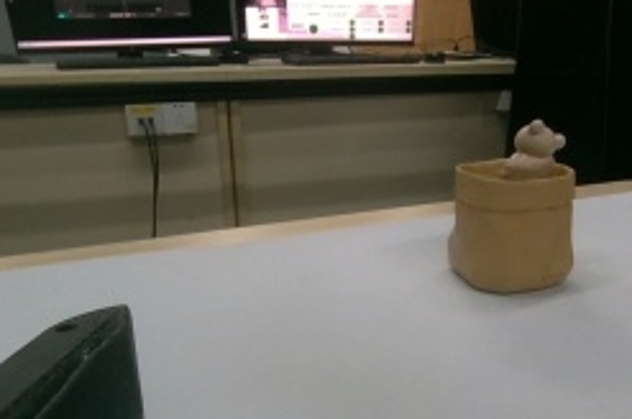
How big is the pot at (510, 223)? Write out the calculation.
Real size ≈ 7.4 cm
Edges: (509, 293), (512, 180)
Size in pixels = √((512 - 509)² + (293 - 180)²) = 113 px
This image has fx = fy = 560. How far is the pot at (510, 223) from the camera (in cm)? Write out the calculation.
Depth = focal length × real size / size in pixels = 560 × 7.4 / 113 = 36.7 cm
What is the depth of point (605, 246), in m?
0.457
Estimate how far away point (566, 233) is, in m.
0.371
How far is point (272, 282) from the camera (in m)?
0.390
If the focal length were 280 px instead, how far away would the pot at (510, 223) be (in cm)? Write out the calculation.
Depth = focal length × real size / size in pixels = 280 × 7.4 / 113 = 18.3 cm
